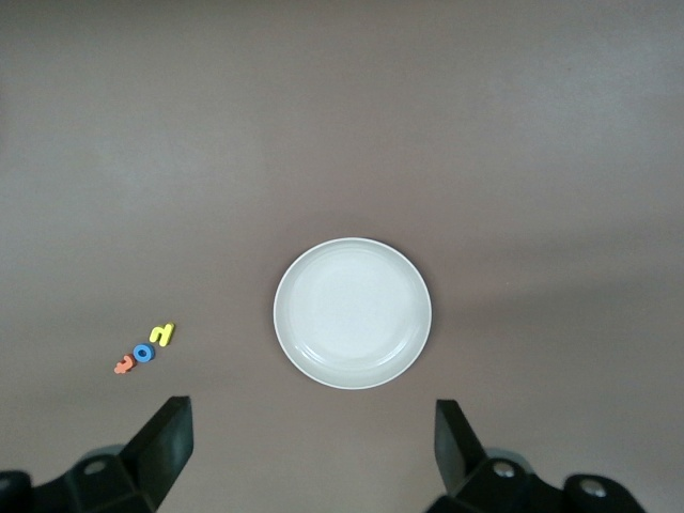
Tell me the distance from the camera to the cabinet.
I don't see any cabinet in this image.
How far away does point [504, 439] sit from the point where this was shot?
Its depth is about 0.564m.
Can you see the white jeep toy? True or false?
False.
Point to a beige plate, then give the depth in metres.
[353, 313], 0.540m
